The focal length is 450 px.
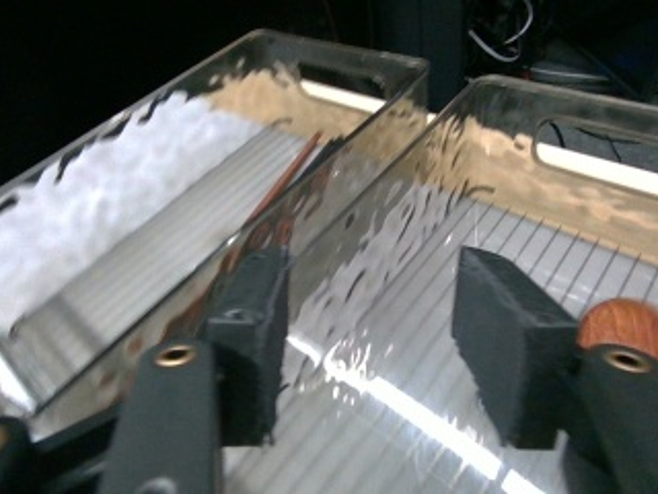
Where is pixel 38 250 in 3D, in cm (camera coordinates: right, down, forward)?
(-18.0, 0.2, 27.5)

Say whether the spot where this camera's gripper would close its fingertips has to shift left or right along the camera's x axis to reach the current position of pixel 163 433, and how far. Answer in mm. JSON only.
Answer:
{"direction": "left", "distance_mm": 28}

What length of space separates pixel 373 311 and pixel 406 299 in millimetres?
19

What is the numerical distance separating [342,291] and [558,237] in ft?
0.424

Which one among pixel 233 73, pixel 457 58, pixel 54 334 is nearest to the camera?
pixel 54 334

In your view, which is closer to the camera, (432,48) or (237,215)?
(237,215)

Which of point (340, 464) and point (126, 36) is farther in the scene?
point (126, 36)

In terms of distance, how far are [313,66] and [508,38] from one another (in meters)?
1.267

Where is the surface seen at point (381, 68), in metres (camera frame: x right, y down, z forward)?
(0.033, -0.112, 0.281)

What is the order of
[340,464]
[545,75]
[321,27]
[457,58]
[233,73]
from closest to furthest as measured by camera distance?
[340,464], [233,73], [457,58], [321,27], [545,75]

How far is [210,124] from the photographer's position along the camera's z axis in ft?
1.106

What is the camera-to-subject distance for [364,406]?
0.677 ft

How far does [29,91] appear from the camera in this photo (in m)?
0.438

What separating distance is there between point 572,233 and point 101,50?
517mm

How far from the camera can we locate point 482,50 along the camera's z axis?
127.9 centimetres

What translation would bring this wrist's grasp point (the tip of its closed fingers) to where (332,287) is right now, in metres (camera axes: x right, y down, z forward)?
(-0.007, 0.012, 0.093)

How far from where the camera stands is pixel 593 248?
240 millimetres

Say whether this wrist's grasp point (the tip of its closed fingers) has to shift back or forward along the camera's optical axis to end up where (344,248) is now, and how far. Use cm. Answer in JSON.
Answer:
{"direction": "forward", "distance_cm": 8.8}

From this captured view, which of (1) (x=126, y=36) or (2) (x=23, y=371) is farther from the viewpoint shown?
(1) (x=126, y=36)

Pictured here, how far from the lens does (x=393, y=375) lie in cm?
21.3

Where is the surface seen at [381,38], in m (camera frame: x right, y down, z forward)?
(0.152, -0.605, 1.293)

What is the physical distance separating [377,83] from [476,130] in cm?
7.6

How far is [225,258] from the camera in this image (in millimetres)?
187

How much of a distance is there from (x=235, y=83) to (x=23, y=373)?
9.34 inches

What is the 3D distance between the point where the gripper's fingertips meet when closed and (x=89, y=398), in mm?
117

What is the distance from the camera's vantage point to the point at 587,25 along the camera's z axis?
52.98 inches

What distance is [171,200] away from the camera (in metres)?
0.333
